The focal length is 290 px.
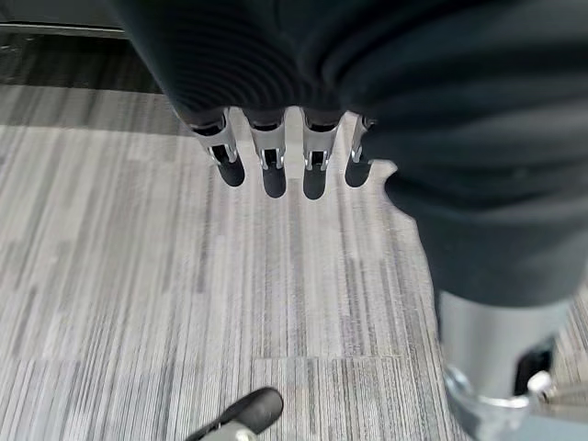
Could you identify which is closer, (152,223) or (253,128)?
(253,128)

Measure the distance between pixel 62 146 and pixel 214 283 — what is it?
1.602 feet

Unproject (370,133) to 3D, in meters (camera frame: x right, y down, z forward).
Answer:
(0.016, -0.024, 0.067)

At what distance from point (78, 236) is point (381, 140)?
28.40 inches

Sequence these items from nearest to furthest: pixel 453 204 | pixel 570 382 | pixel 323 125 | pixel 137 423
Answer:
pixel 453 204 < pixel 323 125 < pixel 137 423 < pixel 570 382

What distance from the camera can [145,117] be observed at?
0.730 m

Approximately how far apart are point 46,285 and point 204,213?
1.073ft

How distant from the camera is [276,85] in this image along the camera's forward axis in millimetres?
72

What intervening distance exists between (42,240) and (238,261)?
15.59 inches

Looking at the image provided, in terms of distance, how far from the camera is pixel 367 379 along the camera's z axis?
0.572 meters

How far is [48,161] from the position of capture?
2.141 feet

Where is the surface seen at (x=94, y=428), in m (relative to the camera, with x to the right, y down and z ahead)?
(-0.354, 0.328, 0.494)

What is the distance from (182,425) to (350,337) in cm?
34.8

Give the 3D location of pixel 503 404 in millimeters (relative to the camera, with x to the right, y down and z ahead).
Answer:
(54, 44, 76)

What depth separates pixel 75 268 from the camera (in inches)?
22.78

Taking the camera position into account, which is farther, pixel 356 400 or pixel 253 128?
pixel 356 400

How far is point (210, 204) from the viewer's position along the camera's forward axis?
66.9cm

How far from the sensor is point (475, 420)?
82 mm

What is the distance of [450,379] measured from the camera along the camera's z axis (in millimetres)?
85

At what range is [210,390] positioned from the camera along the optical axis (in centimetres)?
53.7

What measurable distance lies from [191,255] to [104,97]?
19.27 inches

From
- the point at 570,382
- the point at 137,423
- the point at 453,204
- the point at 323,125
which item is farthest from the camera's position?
the point at 570,382

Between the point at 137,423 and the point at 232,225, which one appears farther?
the point at 232,225
